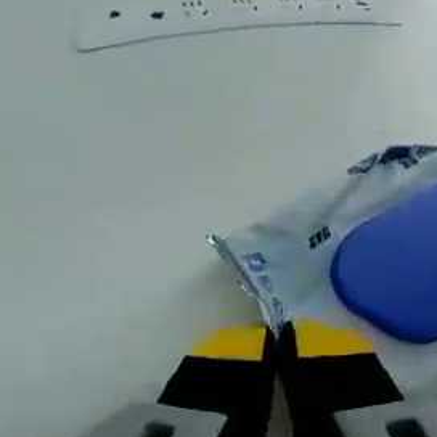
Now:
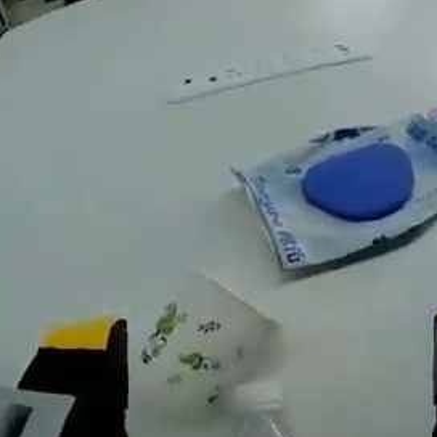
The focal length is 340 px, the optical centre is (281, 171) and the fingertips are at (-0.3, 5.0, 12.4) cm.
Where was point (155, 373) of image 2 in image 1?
out of view
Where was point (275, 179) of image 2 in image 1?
[288, 259]
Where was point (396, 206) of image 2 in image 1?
out of view
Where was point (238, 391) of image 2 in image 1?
out of view
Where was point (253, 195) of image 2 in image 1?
[251, 293]
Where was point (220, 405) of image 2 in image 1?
out of view
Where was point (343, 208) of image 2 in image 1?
[403, 318]
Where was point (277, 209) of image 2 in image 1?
[292, 323]
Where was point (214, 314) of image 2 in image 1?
out of view
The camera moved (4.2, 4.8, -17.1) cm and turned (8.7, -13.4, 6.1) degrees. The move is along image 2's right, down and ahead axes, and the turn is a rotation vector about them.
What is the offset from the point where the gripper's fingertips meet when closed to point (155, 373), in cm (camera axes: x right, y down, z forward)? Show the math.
In image 1: out of view, so can't triangulate
Depth by eye ≈ 15.5 cm
Right of the camera ≈ -7.0 cm
Down from the camera ≈ 11.2 cm
From the fingertips = (right, down, depth) - fingertips = (-7.0, 11.2, 15.5) - (-0.3, 5.0, 12.4) = (-6.7, 6.2, 3.1) cm
If I closed now, would that point be between the fingertips? no
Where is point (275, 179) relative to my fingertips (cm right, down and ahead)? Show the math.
In image 1: (288, 259)
Lens distortion: small
Corrected for the turn = (288, 259) rotated by (-8.7, 13.4, -6.1) degrees = (385, 316)
Parallax in y = 316 - 179 = 137 px
Pixels from centre = 316 - 171 = 145 px
Depth = (focal length × move down - pixels from centre × move ahead) / parallax = (340 × 4.8 - 145 × (-17.1)) / 137 = (1632 - (-2479.5)) / 137 = 4111.5 / 137 = 30.0 cm
Right of the camera = (x - centre x) × depth / focal length = (275 - 281) × 30.0 / 340 = -0.5 cm
Down from the camera = (y - centre y) × depth / focal length = (179 - 171) × 30.0 / 340 = 0.7 cm
From the fingertips = (right, down, depth) - fingertips = (-0.5, 0.7, 30.0) - (-0.3, 5.0, 12.4) = (-0.2, -4.3, 17.6) cm
If I closed now, would that point be between the fingertips? no
